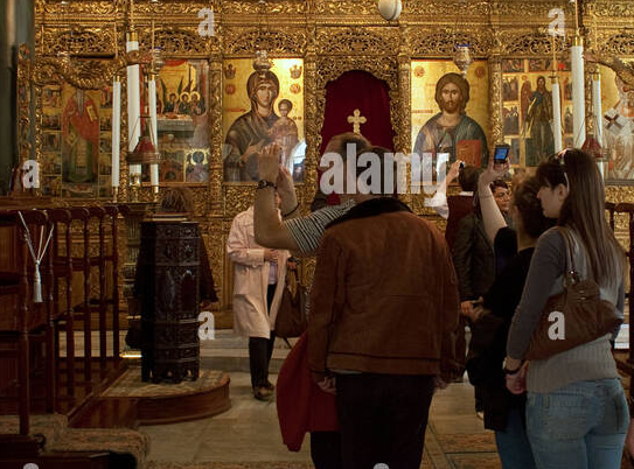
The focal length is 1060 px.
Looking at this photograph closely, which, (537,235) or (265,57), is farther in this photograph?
(265,57)

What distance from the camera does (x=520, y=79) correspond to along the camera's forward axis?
13.1 metres

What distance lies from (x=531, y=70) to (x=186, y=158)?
4426 mm

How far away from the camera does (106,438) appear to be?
6.25 meters

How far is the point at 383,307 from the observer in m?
3.98

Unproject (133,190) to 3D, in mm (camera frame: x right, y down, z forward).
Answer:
(-1890, -455, 11084)

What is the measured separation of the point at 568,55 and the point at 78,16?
5.96 metres

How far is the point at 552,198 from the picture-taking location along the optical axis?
3567 mm

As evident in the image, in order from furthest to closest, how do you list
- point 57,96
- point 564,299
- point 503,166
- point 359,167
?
point 57,96 > point 503,166 > point 359,167 > point 564,299

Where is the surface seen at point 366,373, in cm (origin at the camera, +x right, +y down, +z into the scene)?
(19, 53, 401)

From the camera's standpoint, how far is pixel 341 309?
4035mm

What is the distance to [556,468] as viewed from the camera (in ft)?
11.0

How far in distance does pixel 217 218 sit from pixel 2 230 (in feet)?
14.8

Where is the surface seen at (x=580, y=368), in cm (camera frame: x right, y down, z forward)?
(84, 43, 331)

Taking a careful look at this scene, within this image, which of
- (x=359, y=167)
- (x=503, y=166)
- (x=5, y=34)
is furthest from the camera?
(x=5, y=34)

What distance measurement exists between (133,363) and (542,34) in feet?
22.1

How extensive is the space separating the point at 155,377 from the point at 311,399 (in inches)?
164

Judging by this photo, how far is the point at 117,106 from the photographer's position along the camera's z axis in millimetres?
9033

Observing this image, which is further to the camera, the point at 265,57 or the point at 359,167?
the point at 265,57

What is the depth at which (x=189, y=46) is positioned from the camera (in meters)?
13.0

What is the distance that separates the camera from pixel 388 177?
4.01 meters

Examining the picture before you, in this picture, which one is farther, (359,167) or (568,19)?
(568,19)

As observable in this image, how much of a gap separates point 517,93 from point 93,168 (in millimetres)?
5266
